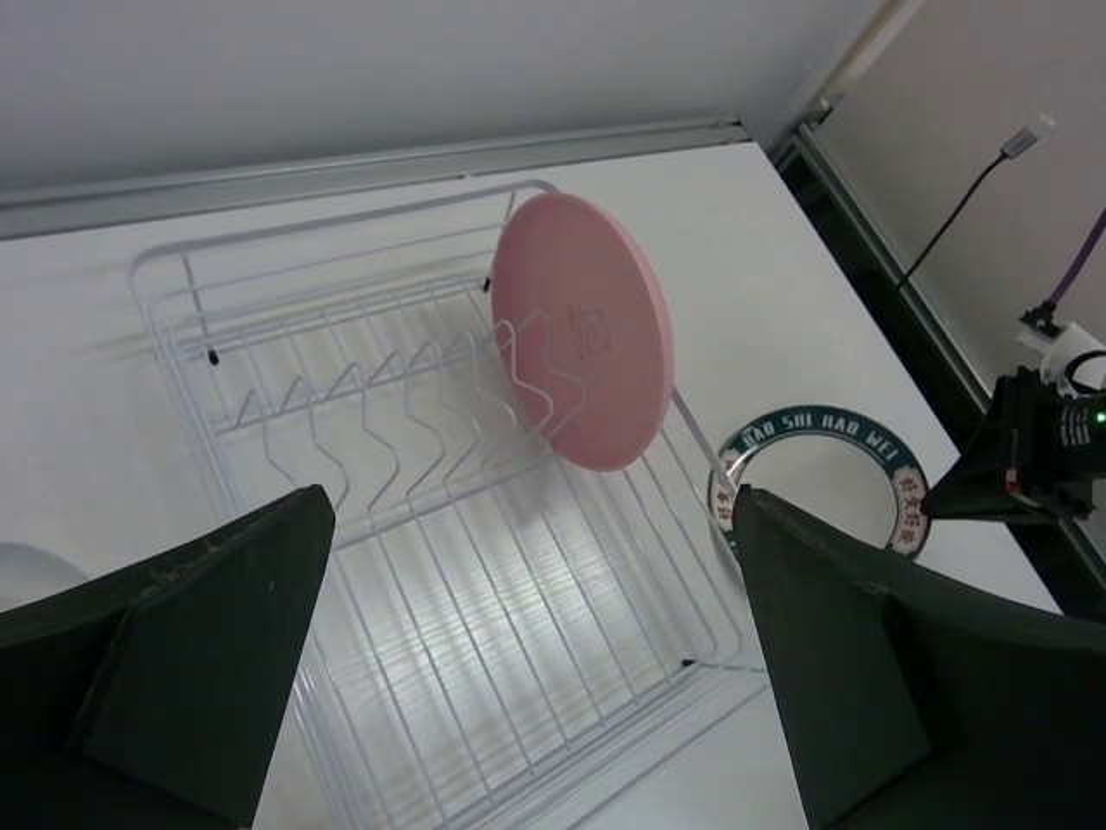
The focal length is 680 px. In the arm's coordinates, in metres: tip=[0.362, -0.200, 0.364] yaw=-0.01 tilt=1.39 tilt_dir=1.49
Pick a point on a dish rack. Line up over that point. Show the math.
Dish rack: pixel (524, 612)
Where the gripper would land: (369, 692)
Gap right in the picture ≈ 0.104 m
Gap up in the picture ≈ 0.058 m
Picture right, in the arm's axes = (cos(yaw), sin(yaw)) = (cos(-0.01), sin(-0.01)) = (1.000, -0.010)
Picture up, in the arm's axes = (-sin(yaw), cos(yaw)) = (0.010, 1.000)
Move = gap right × picture right + gap up × picture up = 0.104 × (1.000, -0.010) + 0.058 × (0.010, 1.000) = (0.105, 0.057) m
Goal = tip + move = (0.362, -0.200) + (0.105, 0.057) = (0.467, -0.143) m
Length of the move = √(0.105² + 0.057²) = 0.119 m
Lined up already (within 0.02 m)? 0.119 ≥ 0.02, so no
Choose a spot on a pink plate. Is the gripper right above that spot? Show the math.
Pink plate: pixel (578, 294)
Where the gripper would land: (369, 692)
Gap right in the picture ≈ 0.100 m
Gap up in the picture ≈ 0.249 m
Picture right, in the arm's axes = (cos(yaw), sin(yaw)) = (cos(-0.01), sin(-0.01)) = (1.000, -0.010)
Picture up, in the arm's axes = (-sin(yaw), cos(yaw)) = (0.010, 1.000)
Move = gap right × picture right + gap up × picture up = 0.100 × (1.000, -0.010) + 0.249 × (0.010, 1.000) = (0.102, 0.248) m
Goal = tip + move = (0.362, -0.200) + (0.102, 0.248) = (0.464, 0.048) m
Length of the move = √(0.102² + 0.248²) = 0.268 m
Lined up (within 0.02 m)? 0.268 ≥ 0.02, so no
